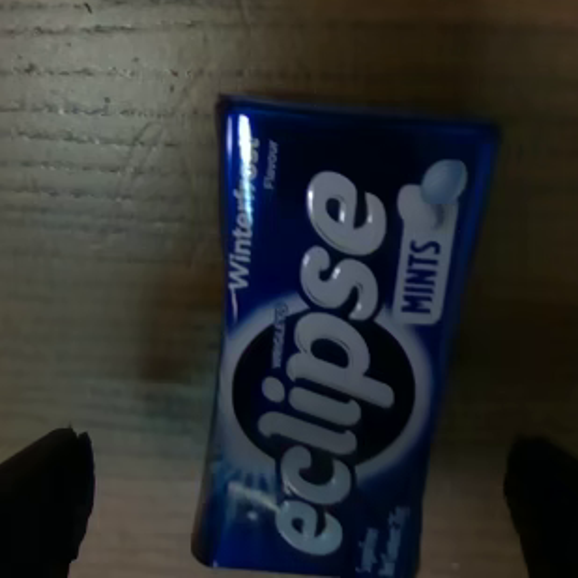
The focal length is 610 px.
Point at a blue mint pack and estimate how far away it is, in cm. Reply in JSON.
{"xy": [348, 363], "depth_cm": 8.5}
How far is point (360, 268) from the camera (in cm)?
8.2
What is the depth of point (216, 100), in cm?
10.1
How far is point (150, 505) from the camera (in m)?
0.12
